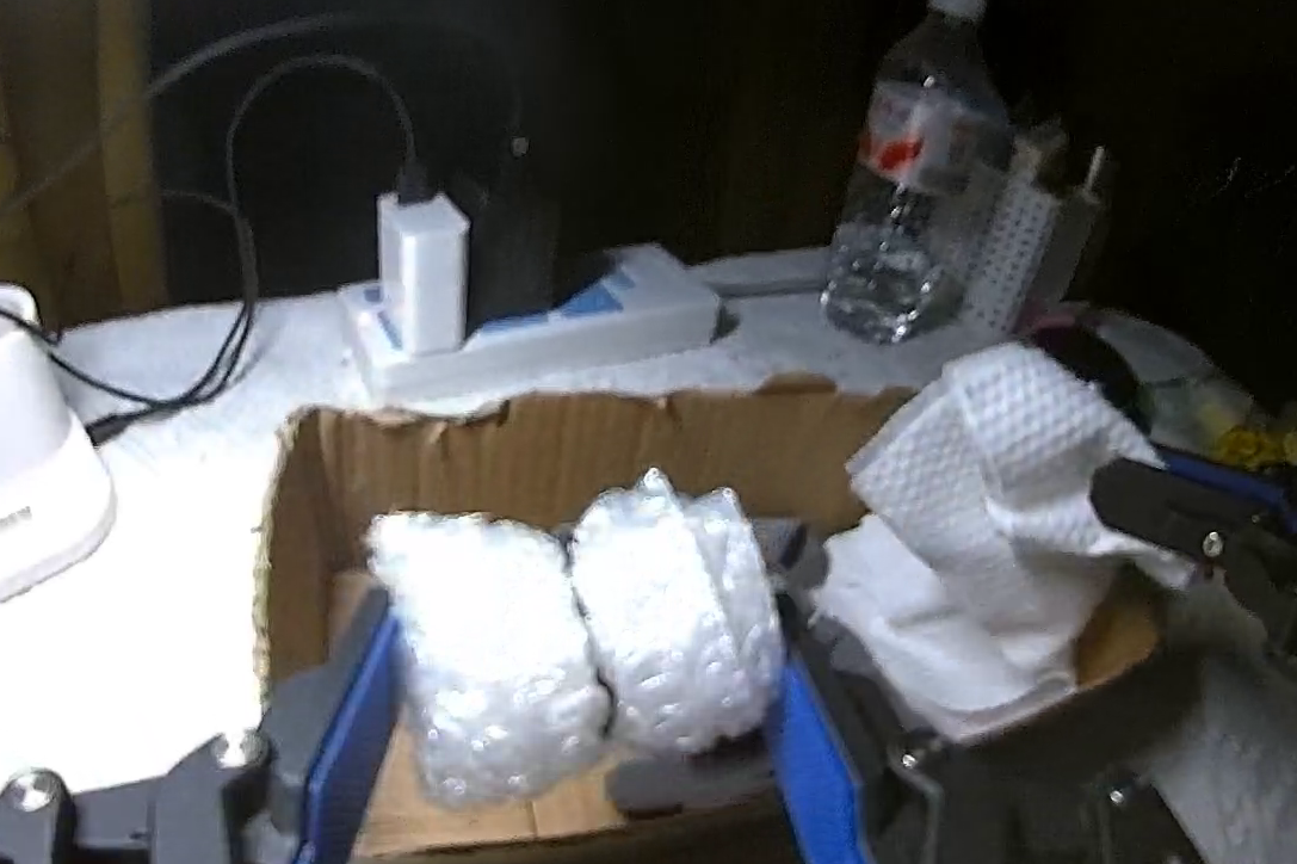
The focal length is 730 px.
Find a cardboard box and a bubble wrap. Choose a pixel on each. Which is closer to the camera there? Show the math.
Cardboard box: at (535, 460), depth: about 23.0 cm
Bubble wrap: at (508, 702), depth: about 9.6 cm
Depths: 9.6 < 23.0
Closer: bubble wrap
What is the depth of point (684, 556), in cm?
10.8
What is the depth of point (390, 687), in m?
0.102
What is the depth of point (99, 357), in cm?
29.8
